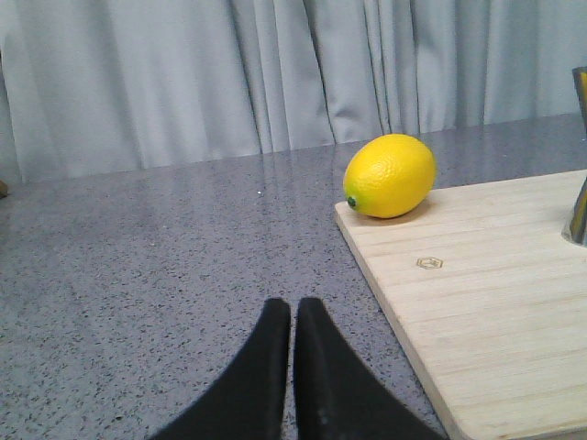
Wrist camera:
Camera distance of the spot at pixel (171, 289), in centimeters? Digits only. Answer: 34.6
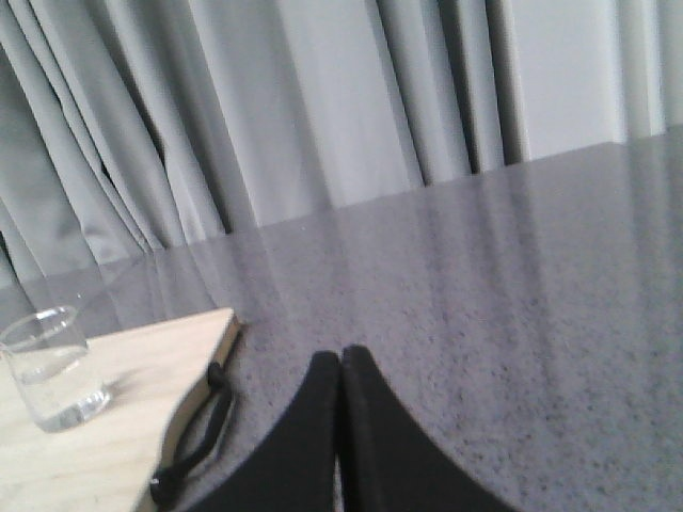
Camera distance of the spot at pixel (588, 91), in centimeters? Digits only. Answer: 70.6
